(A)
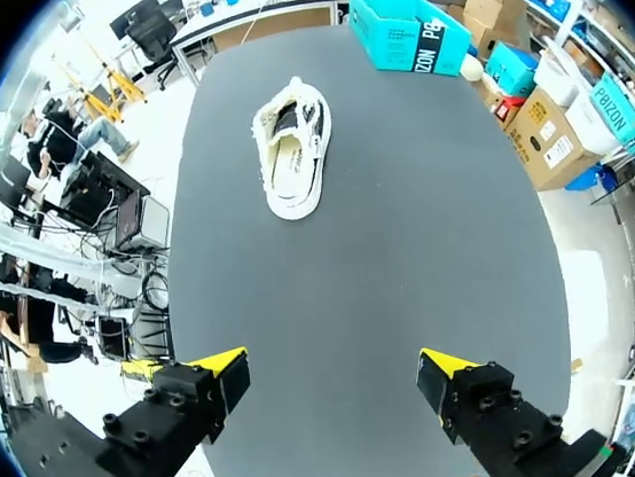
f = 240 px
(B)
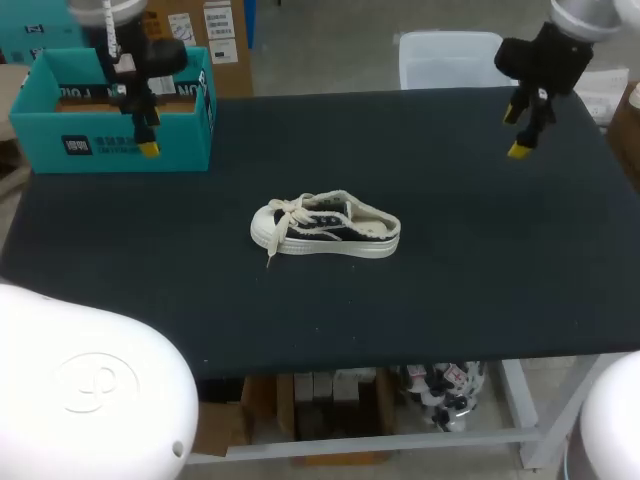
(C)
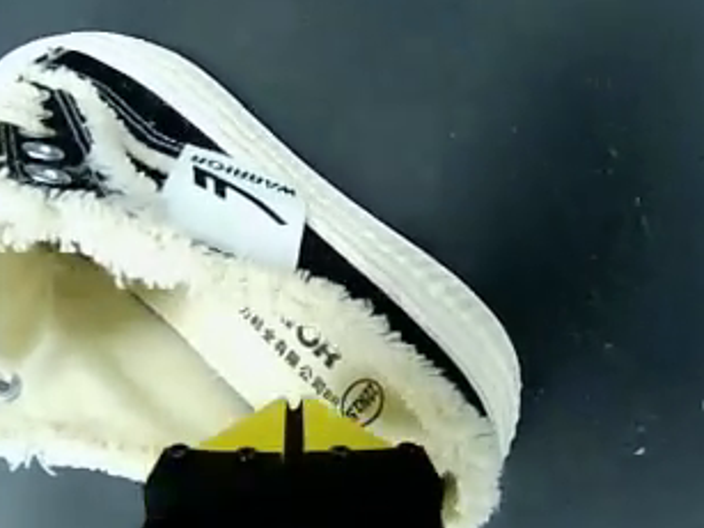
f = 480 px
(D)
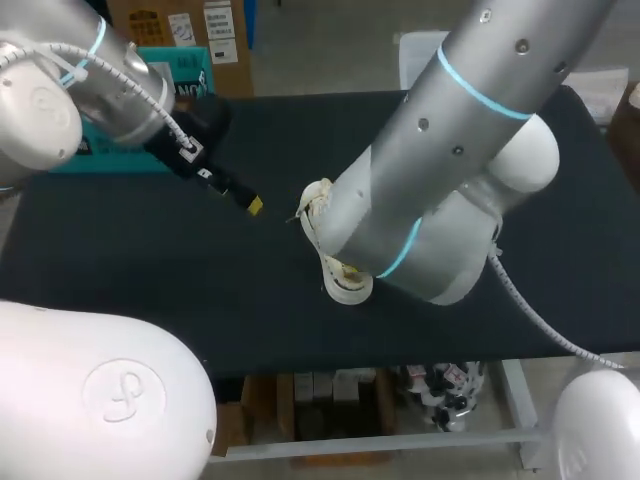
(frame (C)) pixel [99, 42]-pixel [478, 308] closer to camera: Pixel [478, 308]
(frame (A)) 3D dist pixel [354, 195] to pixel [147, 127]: 2.470 m
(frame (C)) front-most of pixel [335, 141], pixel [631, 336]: Pixel [631, 336]
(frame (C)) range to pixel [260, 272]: 0.098 m
